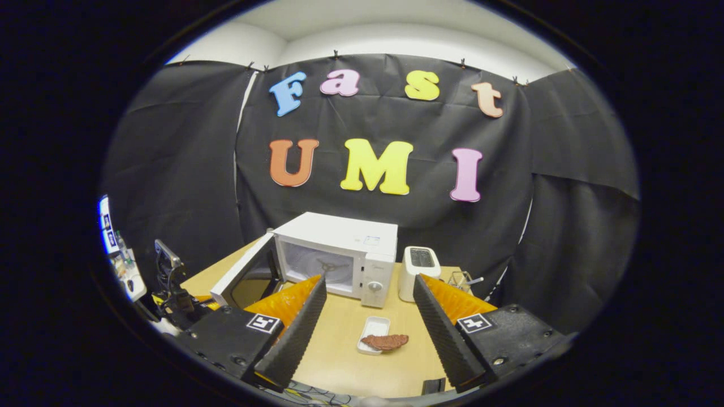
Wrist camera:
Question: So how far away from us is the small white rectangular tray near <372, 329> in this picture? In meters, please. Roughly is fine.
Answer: Around 0.44 meters

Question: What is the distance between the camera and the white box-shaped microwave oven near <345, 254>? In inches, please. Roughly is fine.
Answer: Around 20 inches

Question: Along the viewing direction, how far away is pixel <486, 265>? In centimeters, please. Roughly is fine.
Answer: Around 86 centimeters

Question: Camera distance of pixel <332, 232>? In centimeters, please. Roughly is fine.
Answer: Around 60 centimeters

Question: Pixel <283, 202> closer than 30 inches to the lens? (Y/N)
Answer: N

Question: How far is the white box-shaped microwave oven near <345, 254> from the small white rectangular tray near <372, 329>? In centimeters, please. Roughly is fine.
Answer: Around 29 centimeters

